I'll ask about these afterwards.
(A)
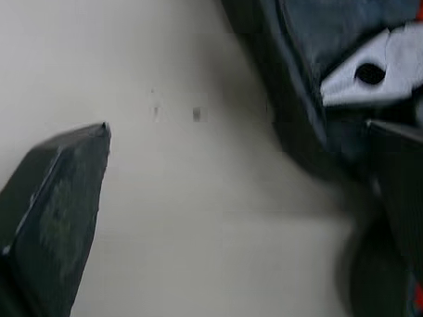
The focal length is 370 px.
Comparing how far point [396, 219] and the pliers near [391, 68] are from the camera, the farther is the pliers near [391, 68].
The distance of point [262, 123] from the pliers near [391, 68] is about 0.05 metres.
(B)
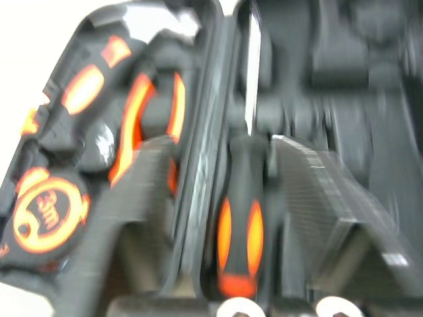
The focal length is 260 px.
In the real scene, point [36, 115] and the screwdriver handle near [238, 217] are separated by 0.16 metres, point to point.
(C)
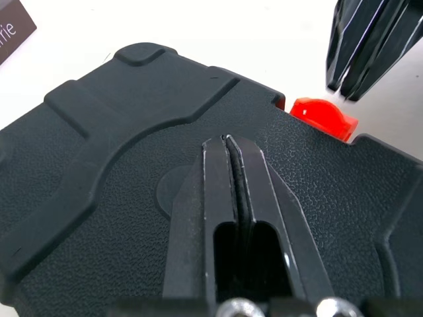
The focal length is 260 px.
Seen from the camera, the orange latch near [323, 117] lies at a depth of 0.12 metres.
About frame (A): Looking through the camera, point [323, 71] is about 0.11 metres away.
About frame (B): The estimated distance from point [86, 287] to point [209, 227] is 0.08 metres.
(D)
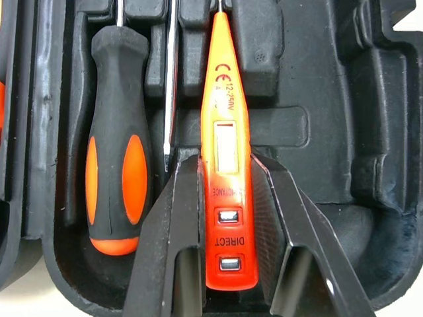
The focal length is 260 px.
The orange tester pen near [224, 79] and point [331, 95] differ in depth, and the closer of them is the orange tester pen near [224, 79].
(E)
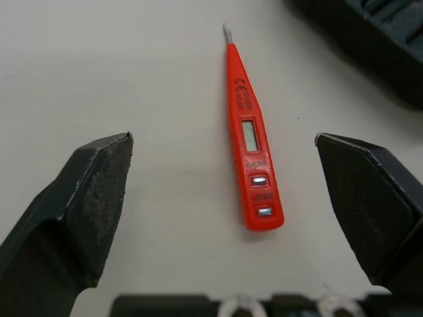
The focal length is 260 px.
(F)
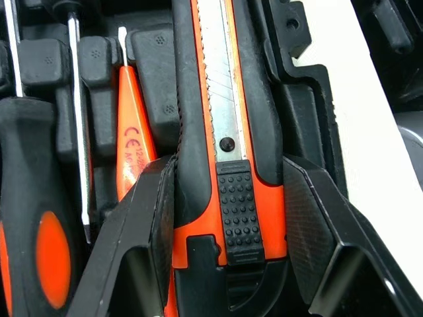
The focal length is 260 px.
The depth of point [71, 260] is 0.09 metres.
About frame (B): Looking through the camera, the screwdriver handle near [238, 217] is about 0.13 metres away.
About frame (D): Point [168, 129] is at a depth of 0.10 metres.
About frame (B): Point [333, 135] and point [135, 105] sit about 0.13 metres from each other.
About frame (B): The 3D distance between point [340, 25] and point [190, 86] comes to 0.12 metres.
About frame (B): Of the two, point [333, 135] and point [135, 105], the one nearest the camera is point [333, 135].
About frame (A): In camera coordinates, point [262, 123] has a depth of 0.11 metres.
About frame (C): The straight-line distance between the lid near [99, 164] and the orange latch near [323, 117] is 0.10 metres.
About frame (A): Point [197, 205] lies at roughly 0.11 metres from the camera.
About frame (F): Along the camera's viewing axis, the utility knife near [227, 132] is 0.09 metres out.
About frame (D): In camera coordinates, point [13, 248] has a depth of 0.10 metres.
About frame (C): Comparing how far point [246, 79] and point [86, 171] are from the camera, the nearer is point [86, 171].
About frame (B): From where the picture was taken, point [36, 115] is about 0.19 metres away.
